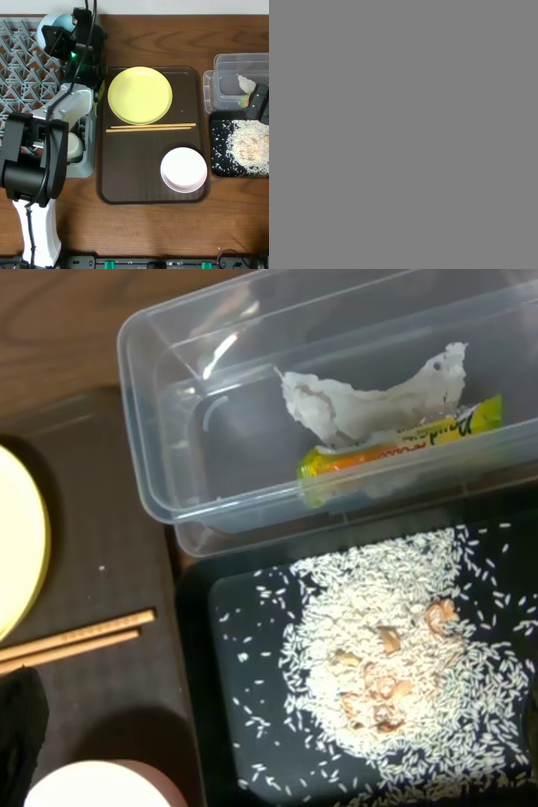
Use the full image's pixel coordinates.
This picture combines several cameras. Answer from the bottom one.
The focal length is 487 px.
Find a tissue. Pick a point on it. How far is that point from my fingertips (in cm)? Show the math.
Where the fingertips would meet: pixel (276, 713), depth ≈ 9.5 cm
Tissue: pixel (372, 394), depth ≈ 33.5 cm
Ahead = object depth - fingertip depth = 33.5 - 9.5 = 24.0 cm
Right of the fingertips ≈ 6.6 cm
Down from the fingertips ≈ -13.2 cm
Distance = √(ahead² + right² + down²) = √(24.0² + 6.6² + (-13.2)²) = 28.2 cm
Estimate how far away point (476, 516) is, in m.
0.32
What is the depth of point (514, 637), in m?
0.31
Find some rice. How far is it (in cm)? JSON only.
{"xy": [402, 644], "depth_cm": 32.0}
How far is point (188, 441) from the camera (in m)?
0.36
